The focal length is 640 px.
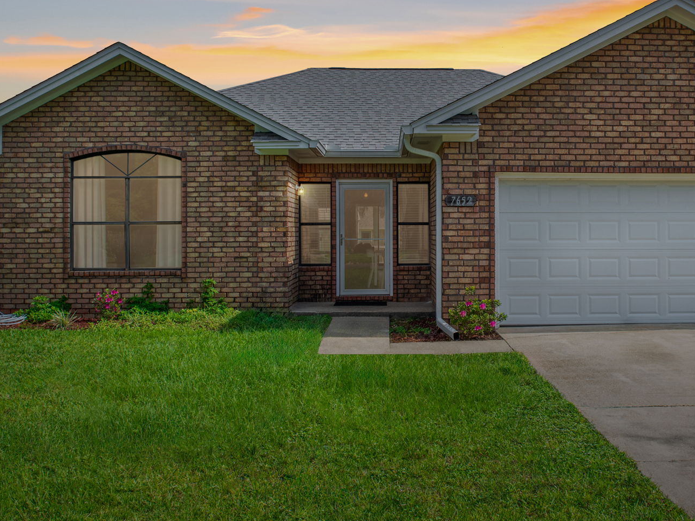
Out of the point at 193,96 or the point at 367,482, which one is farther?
the point at 193,96

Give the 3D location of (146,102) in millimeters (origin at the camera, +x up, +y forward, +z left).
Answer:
(2839, 11728, 3543)

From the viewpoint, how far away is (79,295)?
12114mm

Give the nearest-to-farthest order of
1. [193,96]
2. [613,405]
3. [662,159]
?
1. [613,405]
2. [662,159]
3. [193,96]

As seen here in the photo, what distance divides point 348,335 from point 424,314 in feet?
7.47

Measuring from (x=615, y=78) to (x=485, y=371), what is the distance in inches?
220

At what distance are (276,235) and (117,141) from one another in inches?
131

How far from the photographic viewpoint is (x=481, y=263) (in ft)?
32.7

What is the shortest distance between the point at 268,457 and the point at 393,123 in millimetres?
10096

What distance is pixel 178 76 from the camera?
11.3 m

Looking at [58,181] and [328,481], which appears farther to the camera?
[58,181]

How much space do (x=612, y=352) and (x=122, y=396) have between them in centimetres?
587

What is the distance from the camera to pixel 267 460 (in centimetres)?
487

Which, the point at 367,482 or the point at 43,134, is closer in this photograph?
the point at 367,482

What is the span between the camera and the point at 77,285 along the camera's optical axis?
12.1 metres

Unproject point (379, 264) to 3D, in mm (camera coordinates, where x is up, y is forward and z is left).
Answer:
(-74, 13324, -690)

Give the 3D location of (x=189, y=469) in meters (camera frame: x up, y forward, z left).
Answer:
(-1.47, 4.78, 1.09)

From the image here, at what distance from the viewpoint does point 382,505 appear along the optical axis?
407 cm

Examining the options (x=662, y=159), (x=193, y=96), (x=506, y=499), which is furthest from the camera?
(x=193, y=96)

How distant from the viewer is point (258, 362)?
7.79m

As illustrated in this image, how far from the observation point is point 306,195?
43.9 ft

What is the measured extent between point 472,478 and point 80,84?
1034 centimetres

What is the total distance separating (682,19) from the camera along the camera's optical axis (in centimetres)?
952
